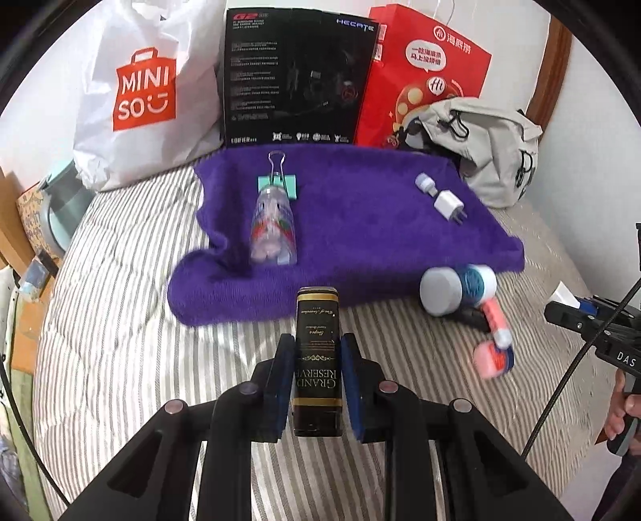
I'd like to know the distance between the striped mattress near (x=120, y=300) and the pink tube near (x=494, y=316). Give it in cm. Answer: 34.2cm
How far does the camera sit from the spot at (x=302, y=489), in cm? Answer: 11.3cm
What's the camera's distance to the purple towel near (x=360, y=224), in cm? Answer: 25.0cm
